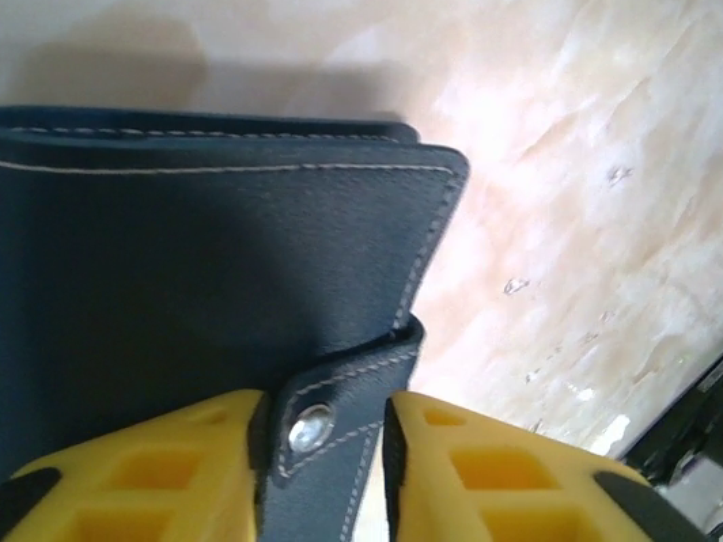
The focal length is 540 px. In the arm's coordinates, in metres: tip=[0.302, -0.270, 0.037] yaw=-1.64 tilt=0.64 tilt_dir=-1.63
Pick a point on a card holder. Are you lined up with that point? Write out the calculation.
Card holder: pixel (208, 284)
Where the gripper would land if it went straight down: (319, 409)
Gap right in the picture ≈ -0.017 m
Gap up in the picture ≈ 0.032 m
Picture right, in the arm's axes = (cos(yaw), sin(yaw)) = (cos(-1.64), sin(-1.64)) = (-0.069, -0.998)
Picture up, in the arm's axes = (-sin(yaw), cos(yaw)) = (0.998, -0.069)
Move = gap right · picture right + gap up · picture up = -0.017 · (-0.069, -0.998) + 0.032 · (0.998, -0.069) = (0.033, 0.015) m
Target = tip + move = (0.302, -0.270) + (0.033, 0.015) = (0.335, -0.255) m
Distance to move = √(0.033² + 0.015²) = 0.036 m
Lined up (within 0.02 m)? 0.036 ≥ 0.02, so no
